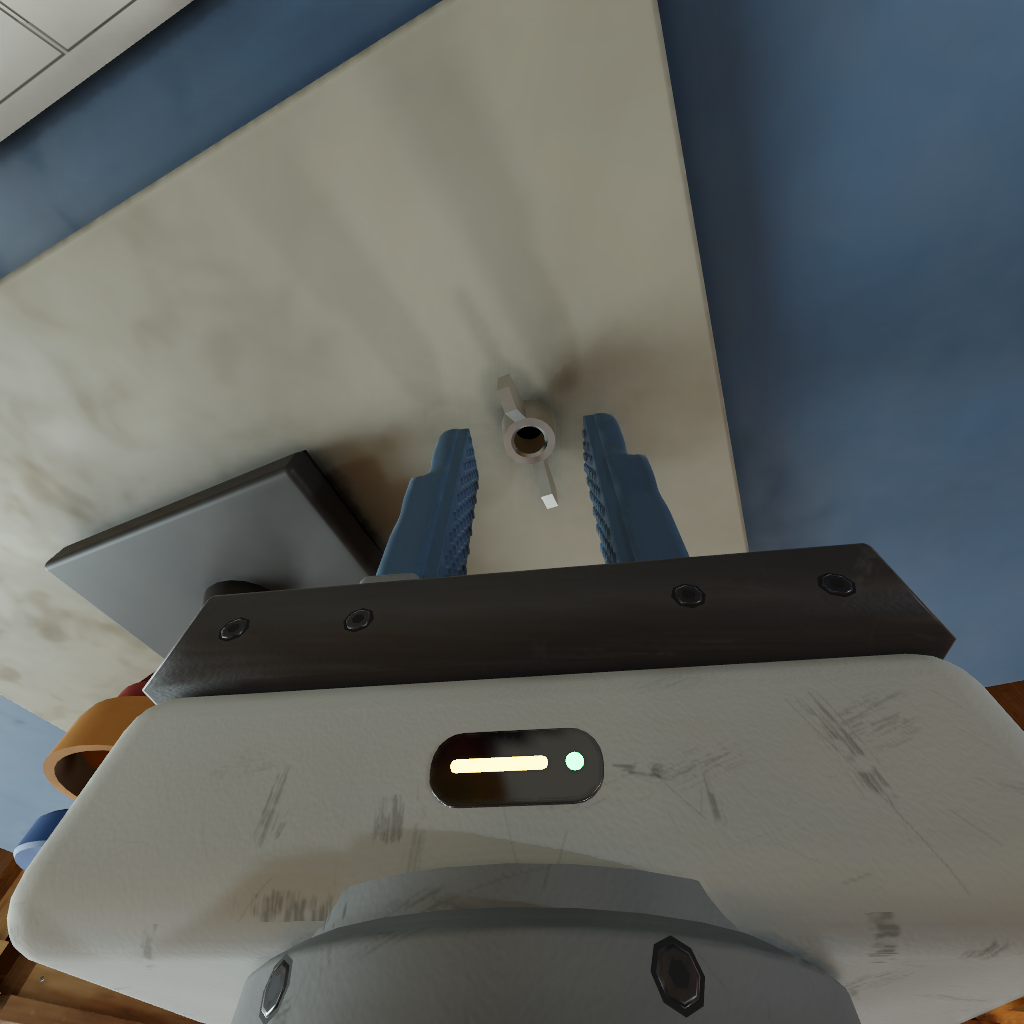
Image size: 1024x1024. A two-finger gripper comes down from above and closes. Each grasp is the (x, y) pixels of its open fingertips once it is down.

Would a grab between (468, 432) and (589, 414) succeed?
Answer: Yes

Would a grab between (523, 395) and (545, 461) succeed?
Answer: No

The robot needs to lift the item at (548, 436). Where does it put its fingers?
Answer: [[475, 436], [584, 426]]

